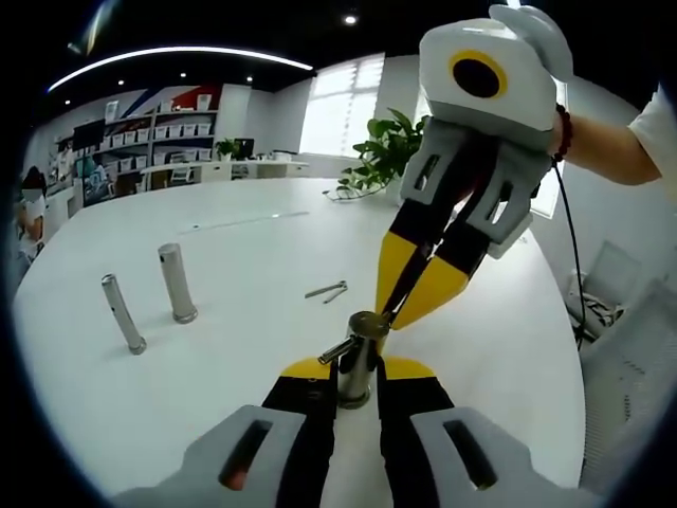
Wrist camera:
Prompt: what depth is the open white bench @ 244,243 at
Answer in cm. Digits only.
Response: 30.0

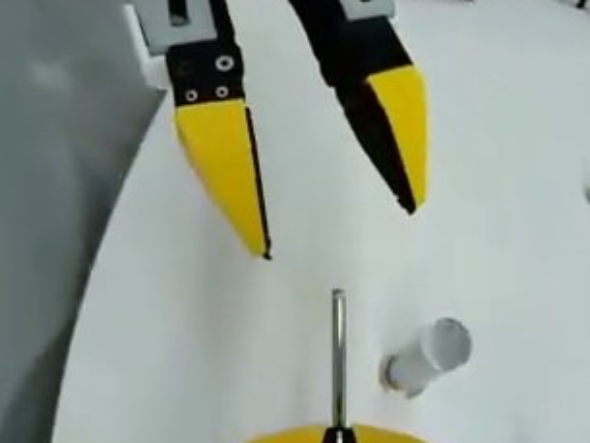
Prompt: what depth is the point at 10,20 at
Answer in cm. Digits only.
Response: 18.5

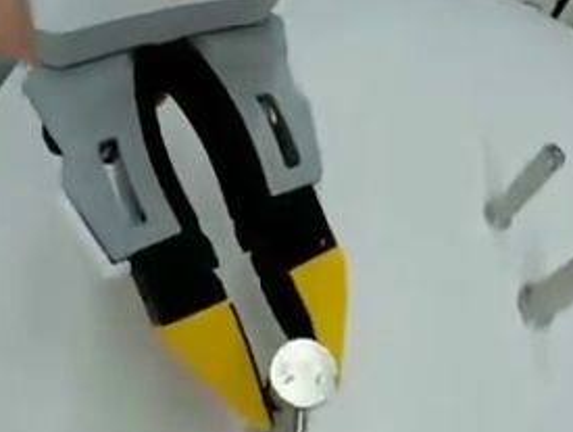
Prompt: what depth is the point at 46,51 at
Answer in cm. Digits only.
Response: 9.9

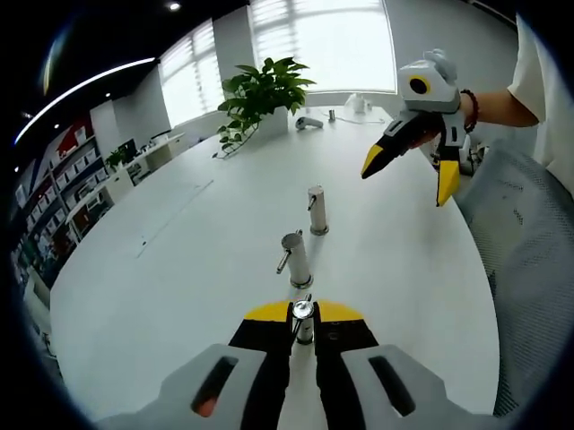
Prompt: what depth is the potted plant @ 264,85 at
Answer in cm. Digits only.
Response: 59.8

